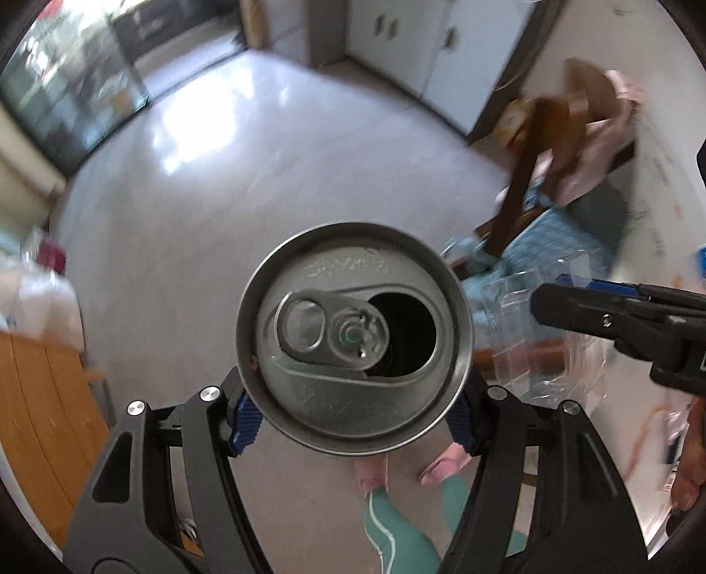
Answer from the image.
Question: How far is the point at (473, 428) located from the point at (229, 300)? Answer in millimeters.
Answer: I'd say 928 millimetres.

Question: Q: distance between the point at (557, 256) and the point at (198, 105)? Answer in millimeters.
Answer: About 1839 millimetres apart.

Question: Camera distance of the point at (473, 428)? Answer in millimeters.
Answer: It's about 64 millimetres away.

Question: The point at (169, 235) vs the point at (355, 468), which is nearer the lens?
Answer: That would be the point at (355, 468).

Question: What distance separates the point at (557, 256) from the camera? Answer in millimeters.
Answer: It's about 466 millimetres away.

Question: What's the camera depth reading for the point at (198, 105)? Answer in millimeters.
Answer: That's 1179 millimetres.

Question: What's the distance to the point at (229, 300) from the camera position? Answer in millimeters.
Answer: Somewhere near 865 millimetres.

